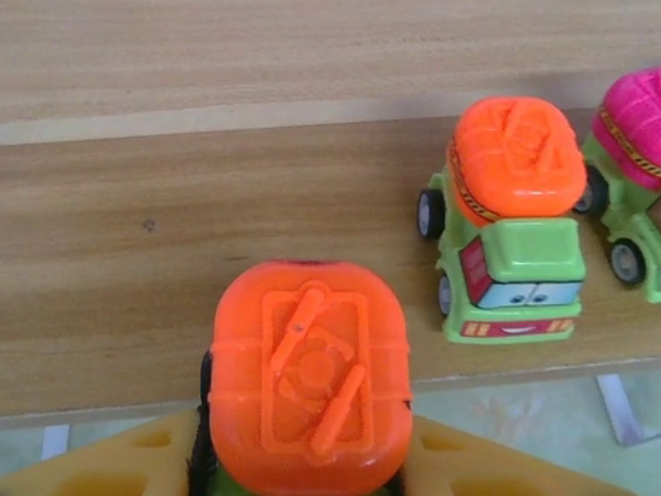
The 3D distance between the orange-topped toy seen at (516, 219) and the spot at (135, 51) comes to 13.1 cm.
The 3D distance between the spot at (154, 337) and the spot at (215, 191) comes to 4.4 cm.
The 3D distance between the spot at (20, 77) and the spot at (404, 338) comes to 15.5 cm.
The 3D distance between the spot at (594, 405) and the spot at (370, 294) comes to 26.4 cm.
